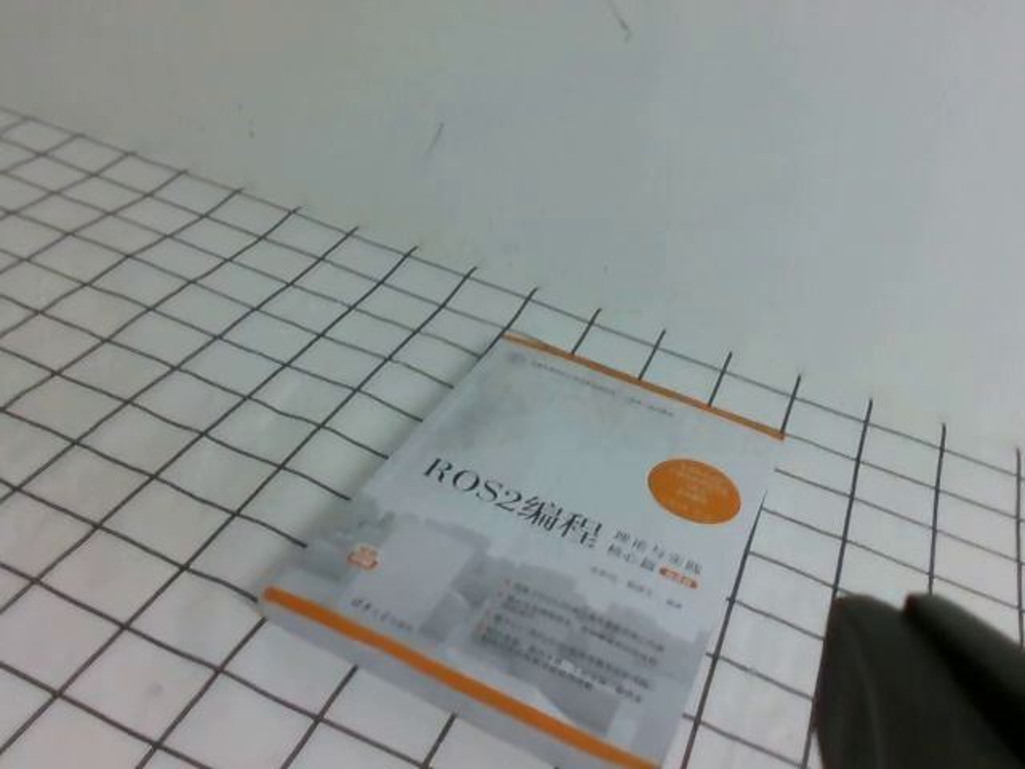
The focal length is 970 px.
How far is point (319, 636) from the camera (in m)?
0.432
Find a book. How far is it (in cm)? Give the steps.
Position in the image: (546, 563)
Edge pixels: (369, 482), (720, 619)
Span in pixels = √((720 - 369)² + (619 - 482)²) = 377 px
True span ≈ 18.8 cm
Depth = focal length × true span / span in pixels = 970 × 18.8 / 377 = 48.4 cm
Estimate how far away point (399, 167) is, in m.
0.699
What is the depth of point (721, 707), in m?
0.447
